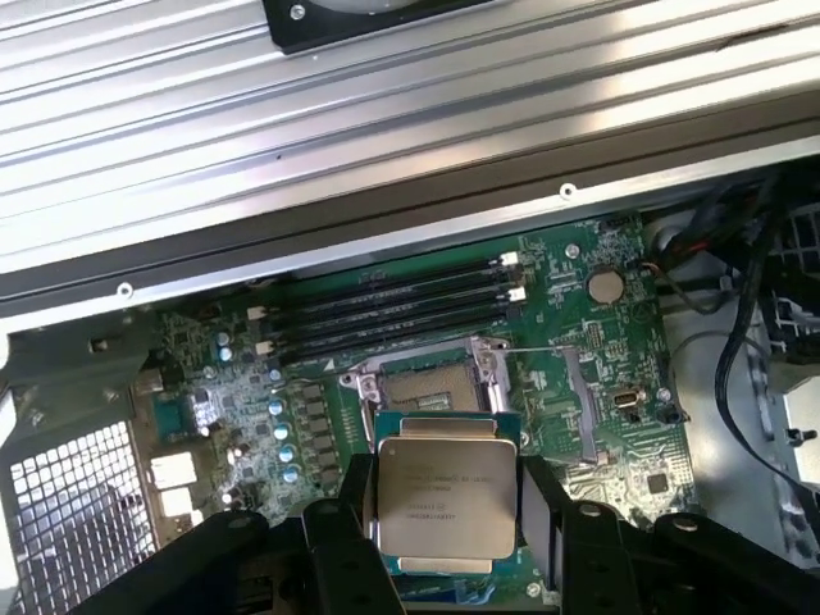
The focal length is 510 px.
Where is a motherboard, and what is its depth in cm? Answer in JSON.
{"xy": [536, 326], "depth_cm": 30.3}
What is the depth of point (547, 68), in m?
0.321
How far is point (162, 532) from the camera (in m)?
0.283
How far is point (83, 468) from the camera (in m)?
0.232
